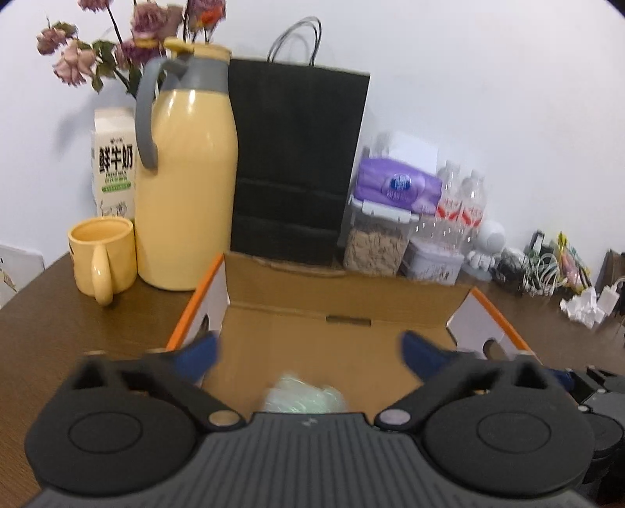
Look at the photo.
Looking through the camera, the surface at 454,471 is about 4.0 cm away.
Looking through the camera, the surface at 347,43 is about 43.7 cm away.
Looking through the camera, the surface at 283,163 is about 43.7 cm away.
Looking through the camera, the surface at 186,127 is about 27.9 cm away.
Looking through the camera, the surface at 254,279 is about 33.5 cm away.
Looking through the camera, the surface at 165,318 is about 30.3 cm away.
